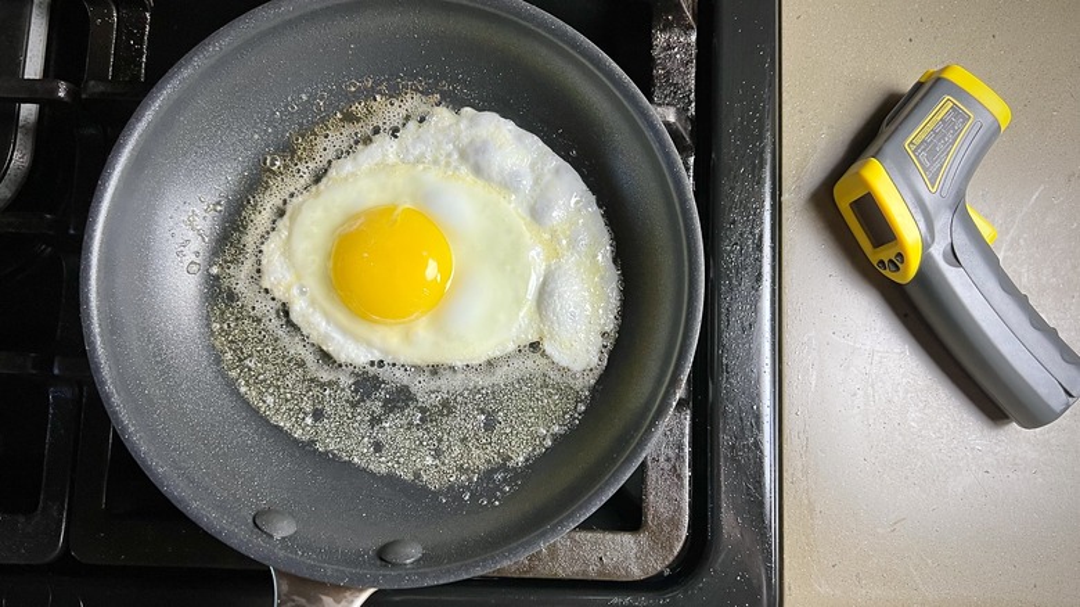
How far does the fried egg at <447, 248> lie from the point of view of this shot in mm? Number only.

367

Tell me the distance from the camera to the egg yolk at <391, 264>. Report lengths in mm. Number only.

355

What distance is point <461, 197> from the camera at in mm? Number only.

369

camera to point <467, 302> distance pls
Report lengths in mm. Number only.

367

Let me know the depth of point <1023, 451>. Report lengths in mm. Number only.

415

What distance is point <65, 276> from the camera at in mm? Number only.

362

